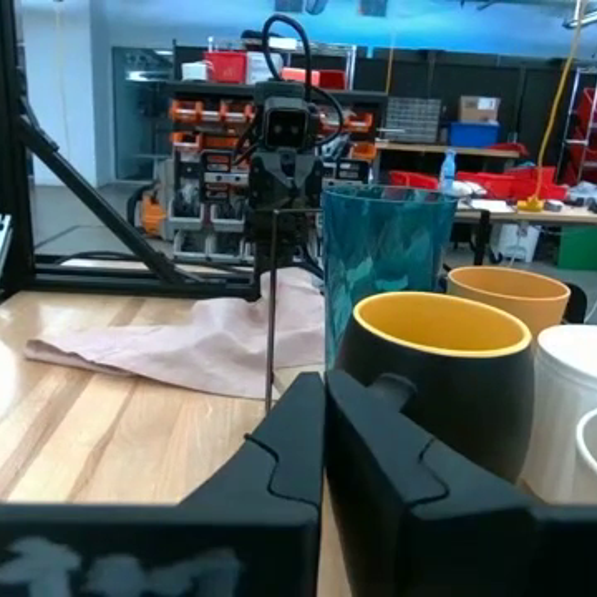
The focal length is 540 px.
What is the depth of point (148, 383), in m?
0.513
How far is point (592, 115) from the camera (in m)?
3.612
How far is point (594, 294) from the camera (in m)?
3.484
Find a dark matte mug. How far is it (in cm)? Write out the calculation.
Location: (473, 370)
Edges: (352, 318), (531, 408)
Span in the image = √((531 - 352)² + (408 - 318)²) = 200 px
Physical span ≈ 9.2 cm
Distance = focal length × physical span / span in the image = 540 × 9.2 / 200 = 24.8 cm
